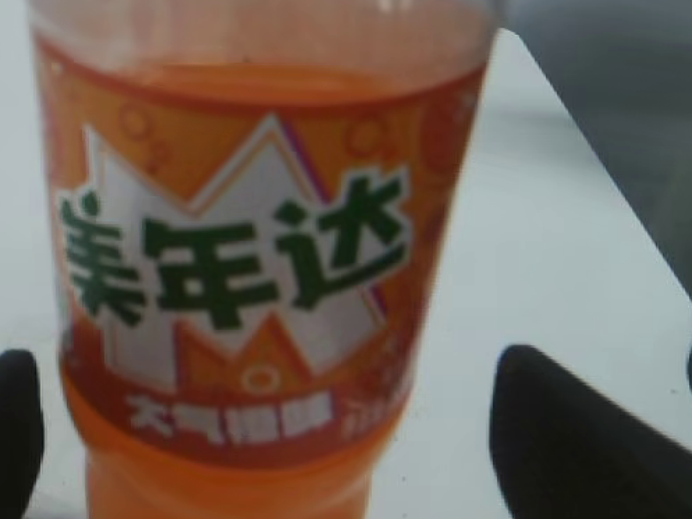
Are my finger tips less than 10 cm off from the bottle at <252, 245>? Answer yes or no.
Yes.
